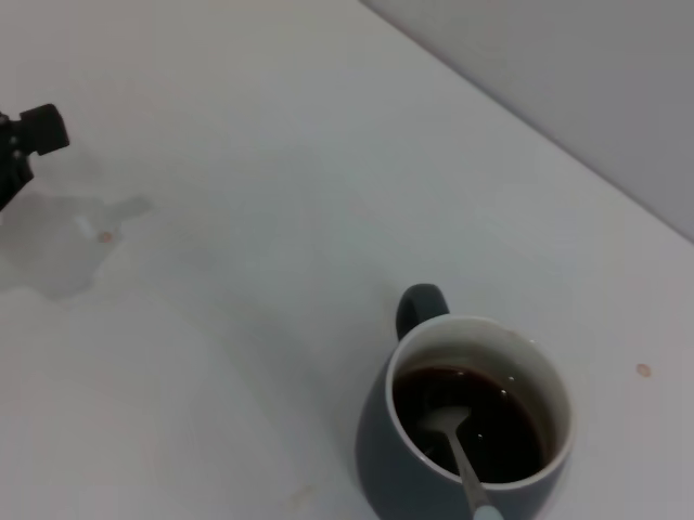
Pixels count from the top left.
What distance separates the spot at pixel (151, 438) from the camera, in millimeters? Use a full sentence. From the viewpoint of this photo, the spot at pixel (151, 438) is 333 millimeters away.
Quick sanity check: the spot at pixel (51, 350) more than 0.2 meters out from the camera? Yep
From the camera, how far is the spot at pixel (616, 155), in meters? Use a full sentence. From the viewpoint of this photo, the spot at pixel (616, 155) is 0.470 meters away.
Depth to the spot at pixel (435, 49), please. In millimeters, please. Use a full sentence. The estimated depth of the spot at pixel (435, 49) from the camera is 563 millimeters.
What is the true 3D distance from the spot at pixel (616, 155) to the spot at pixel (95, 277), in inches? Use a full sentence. A straight line from the spot at pixel (616, 155) to the spot at pixel (95, 277) would be 14.1 inches long.
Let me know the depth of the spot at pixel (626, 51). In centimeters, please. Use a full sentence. The distance between the lens and the spot at pixel (626, 51) is 42.1 centimeters.
